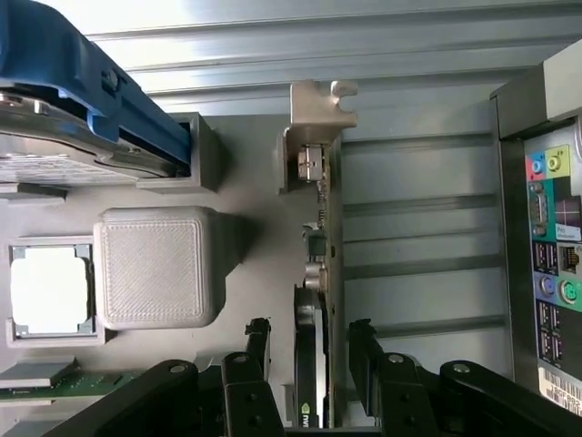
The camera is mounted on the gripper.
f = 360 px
Operator: If you measured from the camera, would the blue caddy at (81, 81) or the point at (328, 299) be closer?
Robot: blue caddy at (81, 81)
Operator: I need to know which is nearer the camera, the point at (353, 211) or the gpu at (326, 228).
Robot: gpu at (326, 228)
Operator: The point at (407, 405) nearer to the lens than the point at (157, 178)?
Robot: Yes.
Operator: Give me the range from the camera to the point at (36, 353). I need it in inches. Digits only.
Robot: 8.6
Operator: Between the point at (115, 227) and the blue caddy at (81, 81), how far is it? I need it in inches. Digits only.
Robot: 1.3
